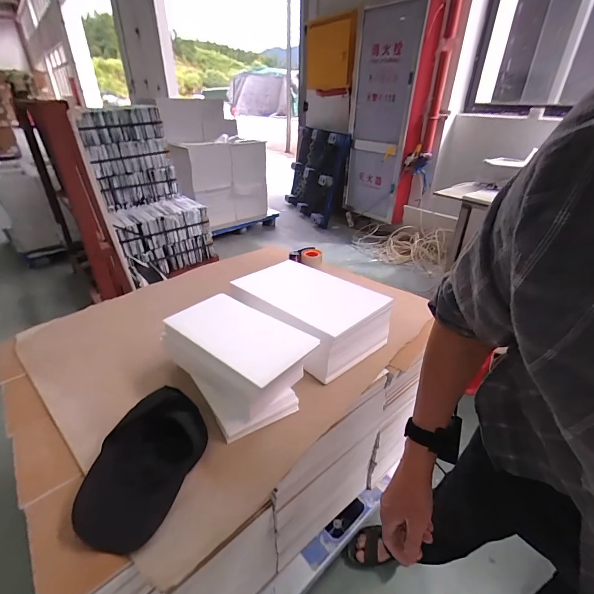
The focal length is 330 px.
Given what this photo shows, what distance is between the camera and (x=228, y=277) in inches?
58.86

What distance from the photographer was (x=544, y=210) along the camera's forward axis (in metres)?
0.197

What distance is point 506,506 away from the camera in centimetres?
67.4

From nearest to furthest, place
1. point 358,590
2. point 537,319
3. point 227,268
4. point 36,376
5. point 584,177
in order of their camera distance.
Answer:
point 584,177 → point 537,319 → point 36,376 → point 358,590 → point 227,268

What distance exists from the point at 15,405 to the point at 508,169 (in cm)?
259.2

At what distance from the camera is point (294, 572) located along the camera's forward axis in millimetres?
924

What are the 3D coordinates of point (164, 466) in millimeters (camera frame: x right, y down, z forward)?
(-245, 313, 611)

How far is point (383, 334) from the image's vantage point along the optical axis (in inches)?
36.56

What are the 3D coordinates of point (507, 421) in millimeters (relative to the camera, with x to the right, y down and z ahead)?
(314, 187, 495)

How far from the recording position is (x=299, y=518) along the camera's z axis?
34.56 inches

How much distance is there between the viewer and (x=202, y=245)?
2.679m

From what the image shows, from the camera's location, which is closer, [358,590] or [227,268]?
[358,590]

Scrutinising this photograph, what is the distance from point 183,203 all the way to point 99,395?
2206 millimetres

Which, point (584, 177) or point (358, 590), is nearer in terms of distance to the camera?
point (584, 177)

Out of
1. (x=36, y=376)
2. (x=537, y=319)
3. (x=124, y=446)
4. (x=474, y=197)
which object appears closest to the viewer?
(x=537, y=319)

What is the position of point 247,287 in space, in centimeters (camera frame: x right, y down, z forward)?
(-15.8, -2.9, 105.3)

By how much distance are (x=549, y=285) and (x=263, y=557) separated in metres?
0.906

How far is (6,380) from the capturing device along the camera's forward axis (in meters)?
0.853

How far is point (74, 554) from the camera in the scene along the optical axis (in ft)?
1.700

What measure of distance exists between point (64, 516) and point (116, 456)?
124 mm

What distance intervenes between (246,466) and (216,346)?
9.64 inches

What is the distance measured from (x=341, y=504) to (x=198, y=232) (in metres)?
2.132

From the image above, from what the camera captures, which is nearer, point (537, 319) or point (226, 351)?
point (537, 319)
